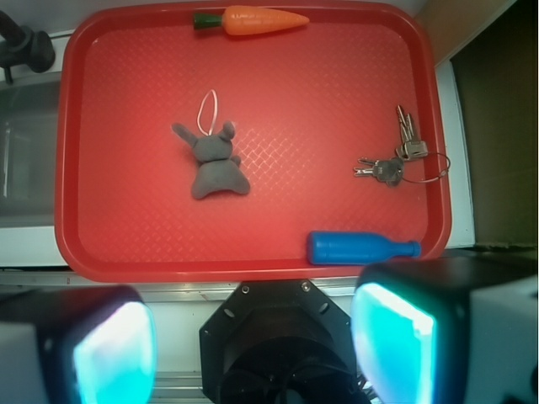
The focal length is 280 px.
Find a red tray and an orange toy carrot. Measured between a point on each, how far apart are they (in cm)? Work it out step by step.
Red tray: pixel (84, 252), depth ≈ 27.7 cm
Orange toy carrot: pixel (253, 19), depth ≈ 28.6 cm
Difference across the image ≈ 30.0 cm
Depth difference = 28.6 - 27.7 = 0.9 cm
Distance = √(difference across the image² + depth difference²) = √(30.0² + 0.9²) = 30.0 cm
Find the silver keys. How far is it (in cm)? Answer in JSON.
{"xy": [397, 156], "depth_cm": 29.8}
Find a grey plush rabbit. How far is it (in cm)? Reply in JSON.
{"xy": [214, 160], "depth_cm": 26.5}
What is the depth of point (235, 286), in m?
0.283
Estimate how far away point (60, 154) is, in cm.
27.1
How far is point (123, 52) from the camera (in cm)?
29.6
